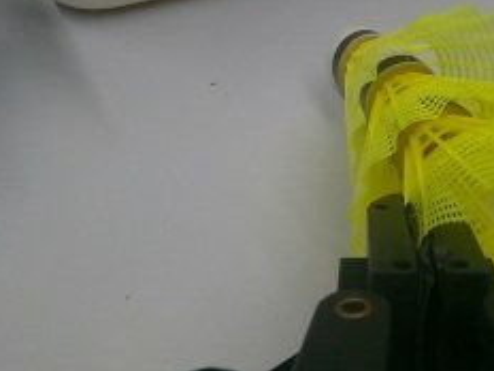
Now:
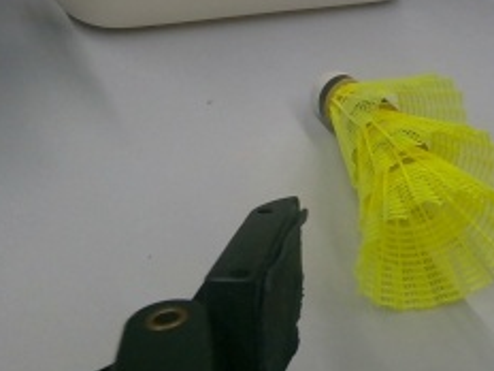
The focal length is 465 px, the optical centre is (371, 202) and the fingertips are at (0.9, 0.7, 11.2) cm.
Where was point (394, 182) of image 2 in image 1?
[436, 168]
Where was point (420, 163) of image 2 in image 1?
[472, 131]
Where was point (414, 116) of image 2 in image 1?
[456, 77]
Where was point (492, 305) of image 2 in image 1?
out of view
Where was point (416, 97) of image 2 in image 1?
[460, 50]
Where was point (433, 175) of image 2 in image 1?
out of view
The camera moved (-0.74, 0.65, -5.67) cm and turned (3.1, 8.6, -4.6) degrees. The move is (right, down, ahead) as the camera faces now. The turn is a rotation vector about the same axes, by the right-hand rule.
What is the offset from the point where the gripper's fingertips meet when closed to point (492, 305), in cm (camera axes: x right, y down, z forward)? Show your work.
Match in image 1: out of view, so can't triangulate
Depth: about 19.4 cm
Right of the camera = (x - centre x) * depth / focal length = (492 - 371) * 19.4 / 465 = 5.0 cm
Down from the camera = (y - centre y) * depth / focal length = (305 - 202) * 19.4 / 465 = 4.3 cm
From the fingertips = (right, down, depth) - fingertips = (5.0, 4.3, 19.4) - (0.9, 0.7, 11.2) = (4.1, 3.6, 8.2) cm
Is that point where the fingertips would close? no
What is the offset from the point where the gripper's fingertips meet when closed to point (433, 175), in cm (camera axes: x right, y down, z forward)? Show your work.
Match in image 1: out of view, so can't triangulate
Depth: about 17.6 cm
Right of the camera = (x - centre x) * depth / focal length = (433 - 371) * 17.6 / 465 = 2.3 cm
Down from the camera = (y - centre y) * depth / focal length = (175 - 202) * 17.6 / 465 = -1.0 cm
From the fingertips = (right, down, depth) - fingertips = (2.3, -1.0, 17.6) - (0.9, 0.7, 11.2) = (1.4, -1.7, 6.4) cm
Is that point where the fingertips would close? no
